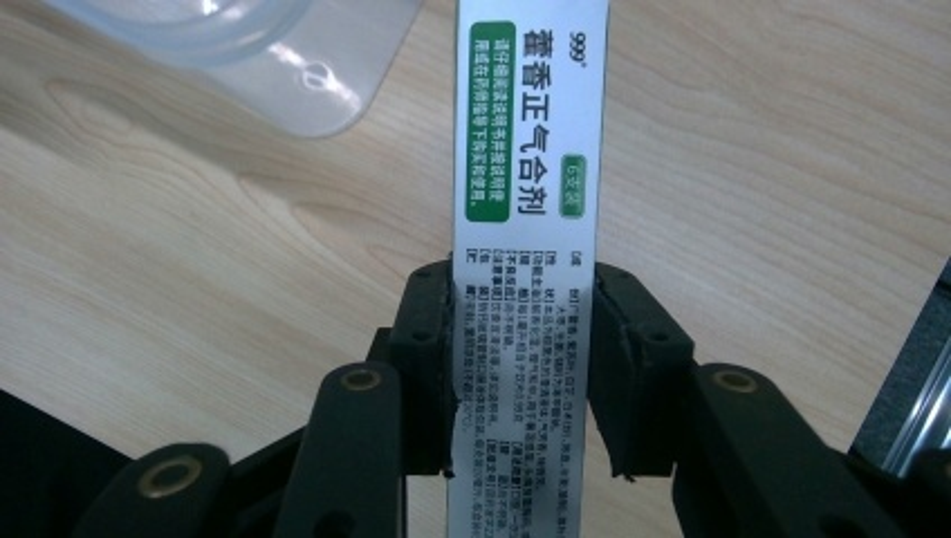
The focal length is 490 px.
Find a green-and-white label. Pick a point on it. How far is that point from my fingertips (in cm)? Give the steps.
Where the fingertips would meet: pixel (512, 306), depth ≈ 11.2 cm
Green-and-white label: pixel (532, 41), depth ≈ 9.1 cm
Forward = object depth - fingertip depth = 9.1 - 11.2 = -2.1 cm
Right of the fingertips ≈ 0.2 cm
Down from the fingertips ≈ -5.1 cm
Total distance = √(forward² + right² + down²) = √((-2.1)² + 0.2² + (-5.1)²) = 5.5 cm
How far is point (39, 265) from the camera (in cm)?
21.8
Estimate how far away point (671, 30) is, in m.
0.21
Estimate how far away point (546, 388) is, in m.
0.10
